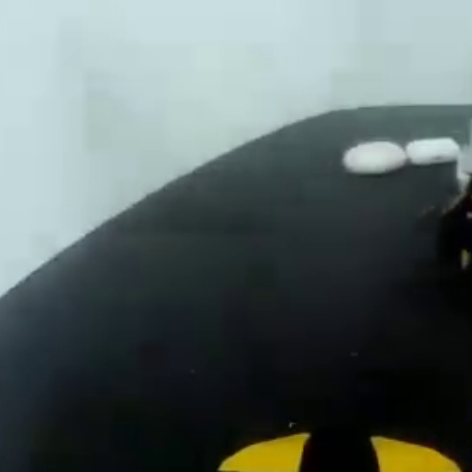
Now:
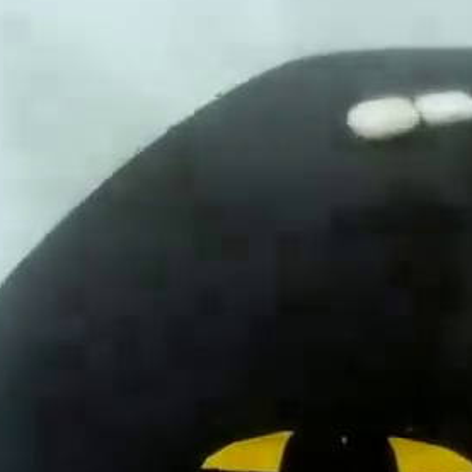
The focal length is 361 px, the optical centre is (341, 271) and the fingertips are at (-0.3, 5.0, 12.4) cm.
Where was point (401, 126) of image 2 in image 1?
[389, 164]
